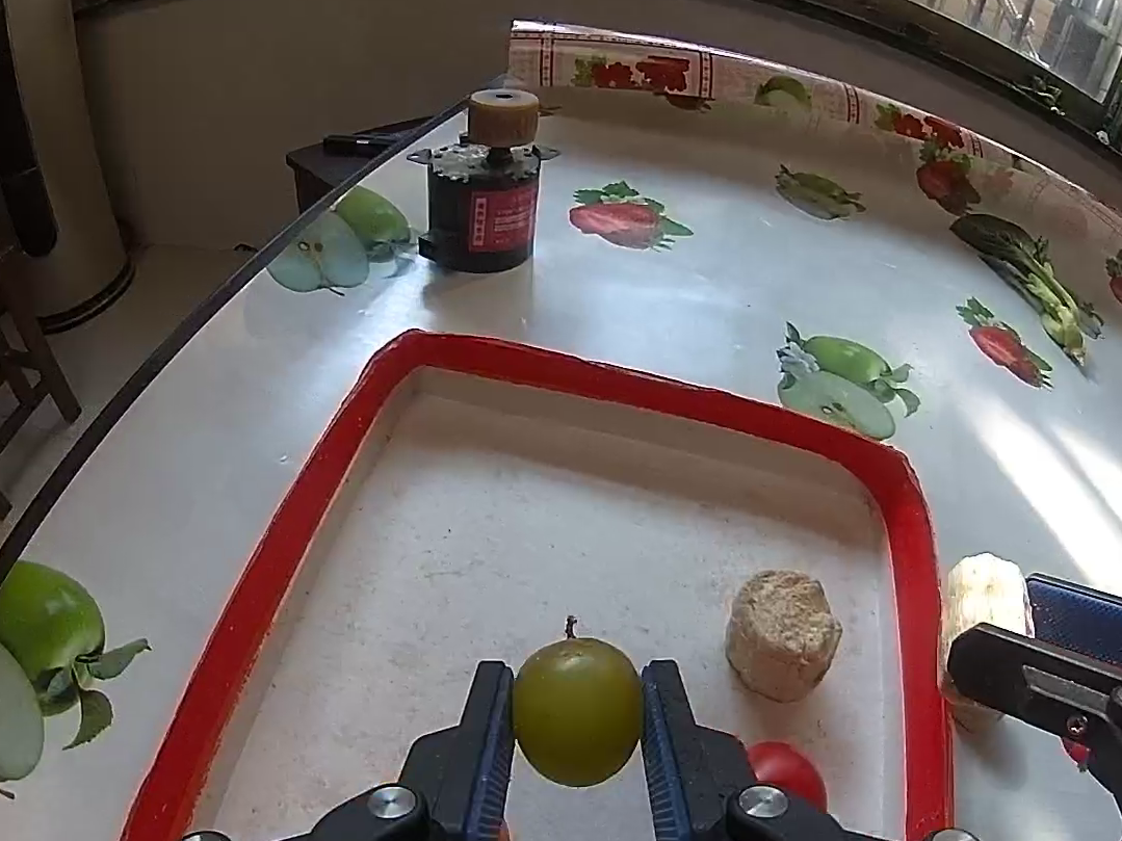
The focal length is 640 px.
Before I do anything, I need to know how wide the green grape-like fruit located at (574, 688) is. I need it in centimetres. Looks like 2.7 cm.
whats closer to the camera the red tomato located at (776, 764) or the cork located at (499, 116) The red tomato is in front.
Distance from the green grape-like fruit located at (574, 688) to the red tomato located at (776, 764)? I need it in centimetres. 7.2 cm
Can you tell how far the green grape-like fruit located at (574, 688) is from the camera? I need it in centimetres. Around 11.1 cm.
